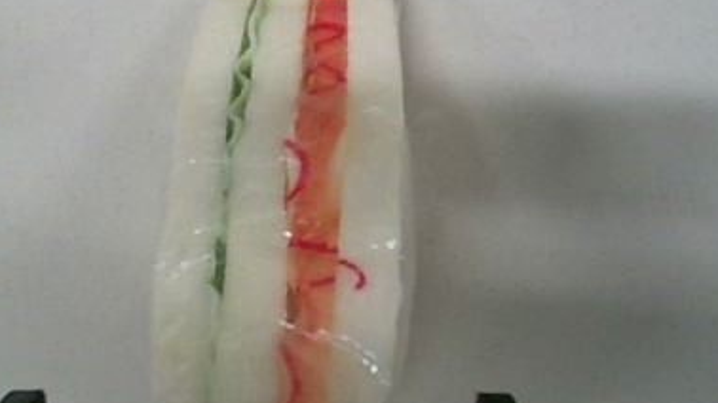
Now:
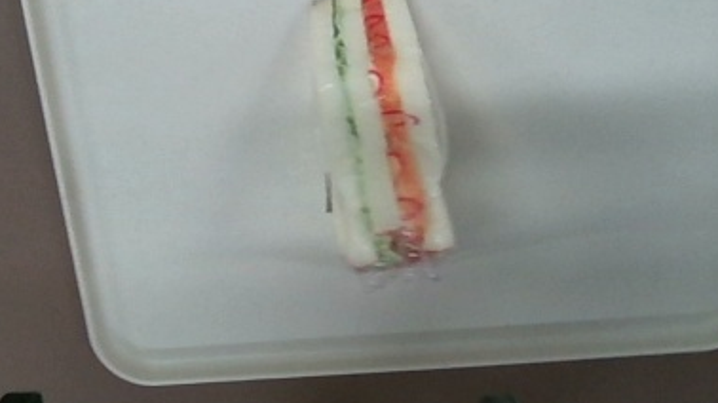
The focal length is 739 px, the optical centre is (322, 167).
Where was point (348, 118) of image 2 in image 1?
[217, 243]
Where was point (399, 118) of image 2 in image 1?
[325, 267]
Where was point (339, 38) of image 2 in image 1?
[245, 61]
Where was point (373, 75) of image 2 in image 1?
[291, 154]
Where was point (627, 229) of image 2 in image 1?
out of view
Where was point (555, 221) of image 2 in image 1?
out of view
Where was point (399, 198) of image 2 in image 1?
out of view
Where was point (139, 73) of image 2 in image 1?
out of view
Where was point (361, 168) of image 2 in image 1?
[209, 373]
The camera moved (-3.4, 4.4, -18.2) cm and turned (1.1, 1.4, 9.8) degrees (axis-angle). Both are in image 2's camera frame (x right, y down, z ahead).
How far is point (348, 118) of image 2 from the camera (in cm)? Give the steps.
Match in image 1: (217, 243)
Lens distortion: small
Without the rotation = (217, 243) rotated by (-1.1, -1.4, -9.8) degrees = (214, 276)
Disparity in y = 276 - 118 = 158 px
Pixels from centre = 276 - 167 = 109 px
Depth = (focal length * move down - pixels from centre * move ahead) / disparity = (739 * 4.4 - 109 * (-18.2)) / 158 = (3251.6 - (-1983.8)) / 158 = 5235.4 / 158 = 33.1 cm
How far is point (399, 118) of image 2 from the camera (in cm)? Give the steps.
Match in image 1: (325, 267)
Lens distortion: small
Without the rotation = (325, 267) rotated by (-1.1, -1.4, -9.8) degrees = (325, 281)
Disparity in y = 281 - 118 = 163 px
Pixels from centre = 281 - 167 = 114 px
Depth = (focal length * move down - pixels from centre * move ahead) / disparity = (739 * 4.4 - 114 * (-18.2)) / 163 = (3251.6 - (-2074.8)) / 163 = 5326.4 / 163 = 32.7 cm
